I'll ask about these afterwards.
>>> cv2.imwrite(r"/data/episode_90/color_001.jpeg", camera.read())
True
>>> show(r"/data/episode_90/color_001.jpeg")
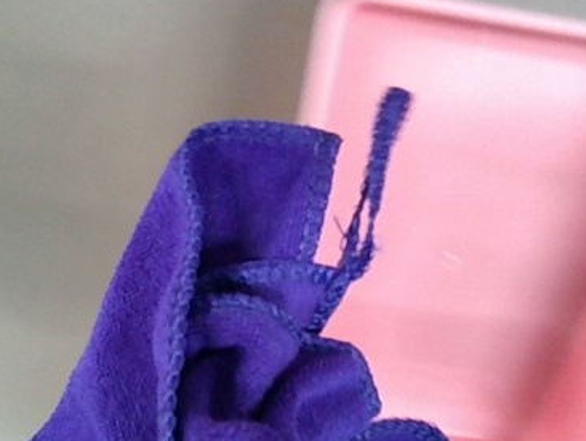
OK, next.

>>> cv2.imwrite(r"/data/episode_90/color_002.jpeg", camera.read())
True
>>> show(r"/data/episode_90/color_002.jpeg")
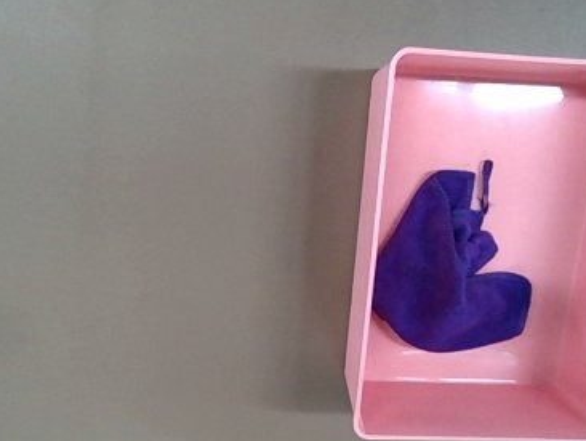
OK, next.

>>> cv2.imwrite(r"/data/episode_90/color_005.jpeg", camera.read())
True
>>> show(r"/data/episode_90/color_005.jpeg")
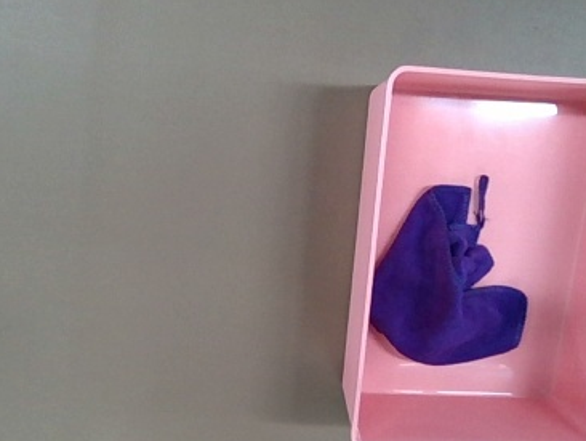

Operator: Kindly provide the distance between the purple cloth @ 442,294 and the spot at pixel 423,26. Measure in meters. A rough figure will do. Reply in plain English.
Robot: Measured point to point, the purple cloth @ 442,294 and the spot at pixel 423,26 are 0.24 metres apart.
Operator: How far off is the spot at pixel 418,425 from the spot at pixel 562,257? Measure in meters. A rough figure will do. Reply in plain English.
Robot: The straight-line distance between the spot at pixel 562,257 and the spot at pixel 418,425 is 0.22 metres.
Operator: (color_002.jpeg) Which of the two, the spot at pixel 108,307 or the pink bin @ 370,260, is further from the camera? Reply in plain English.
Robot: For the spot at pixel 108,307 versus the pink bin @ 370,260, the deeper object is the spot at pixel 108,307.
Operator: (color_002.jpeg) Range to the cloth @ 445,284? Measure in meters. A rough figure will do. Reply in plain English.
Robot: The distance between the lens and the cloth @ 445,284 is 0.57 metres.
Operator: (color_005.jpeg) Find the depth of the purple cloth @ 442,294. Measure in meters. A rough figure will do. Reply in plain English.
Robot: In camera coordinates, the purple cloth @ 442,294 has a depth of 0.58 metres.
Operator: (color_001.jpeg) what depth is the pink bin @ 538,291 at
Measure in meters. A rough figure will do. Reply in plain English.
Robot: In camera coordinates, the pink bin @ 538,291 has a depth of 0.44 metres.
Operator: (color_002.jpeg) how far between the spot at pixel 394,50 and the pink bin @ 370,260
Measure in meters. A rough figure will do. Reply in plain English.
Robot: Measured in 3D, the distance from the spot at pixel 394,50 to the pink bin @ 370,260 is 0.20 metres.
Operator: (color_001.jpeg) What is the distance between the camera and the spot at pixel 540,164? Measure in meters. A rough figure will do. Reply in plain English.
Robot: The spot at pixel 540,164 is at a depth of 0.40 metres.
